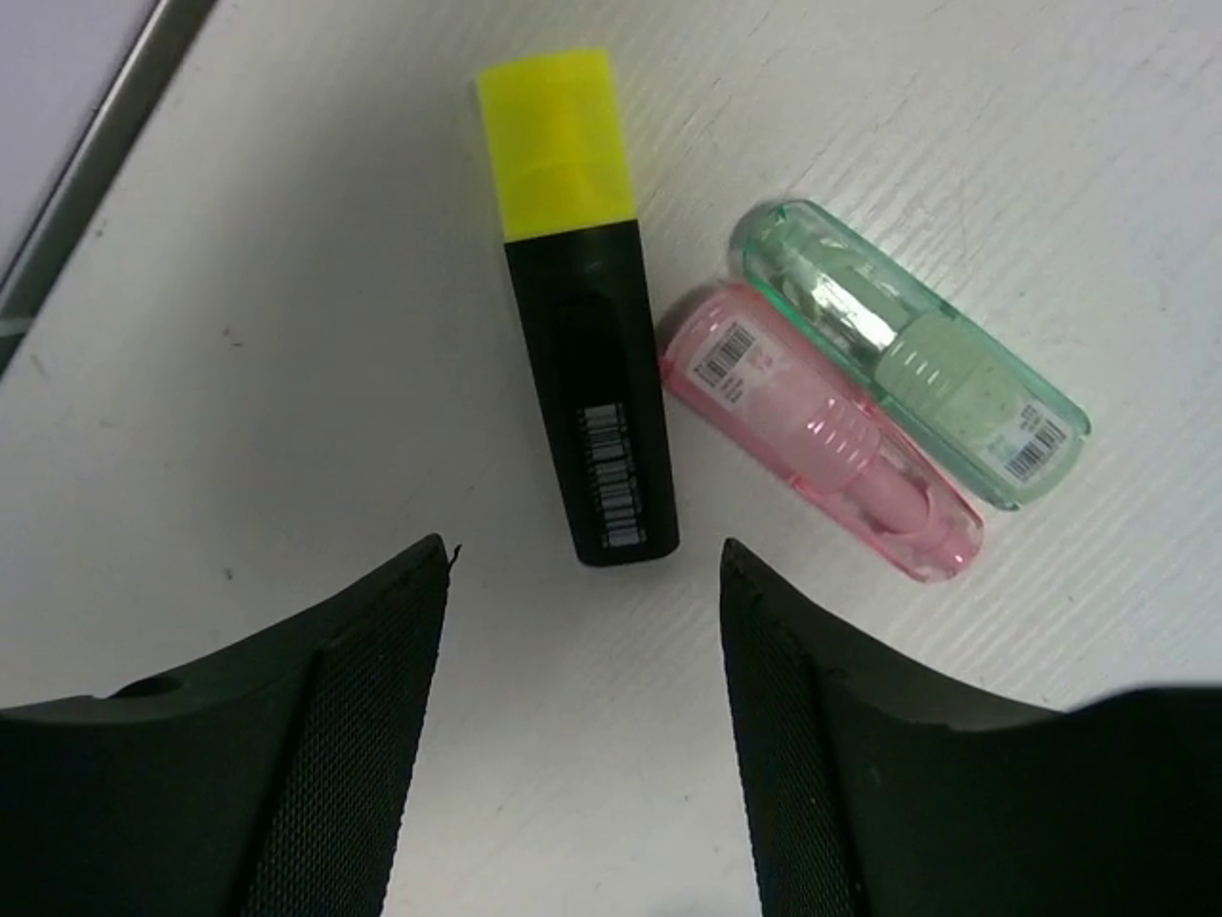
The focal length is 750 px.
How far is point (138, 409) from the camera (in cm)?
17.3
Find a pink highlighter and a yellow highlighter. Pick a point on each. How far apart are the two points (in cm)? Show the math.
Pink highlighter: pixel (823, 449), depth ≈ 15.7 cm
Yellow highlighter: pixel (573, 304), depth ≈ 14.9 cm
Difference across the image ≈ 6.0 cm
Depth difference = 15.7 - 14.9 = 0.8 cm
Distance = √(difference across the image² + depth difference²) = √(6.0² + 0.8²) = 6.1 cm
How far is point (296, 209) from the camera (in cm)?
15.9
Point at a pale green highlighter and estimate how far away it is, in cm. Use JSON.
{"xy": [917, 363], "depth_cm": 15.2}
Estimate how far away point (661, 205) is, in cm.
15.7
